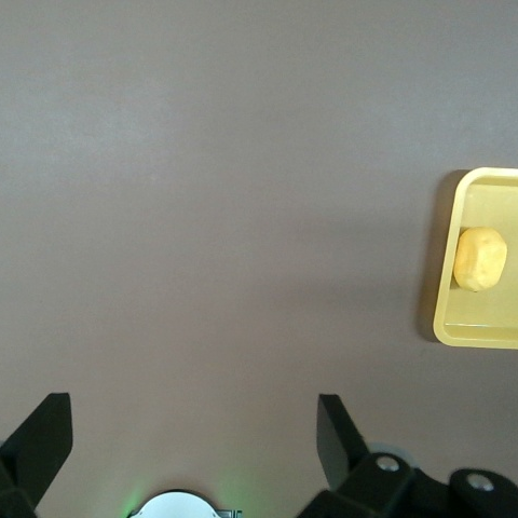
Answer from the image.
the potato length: 90 mm
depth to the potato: 578 mm
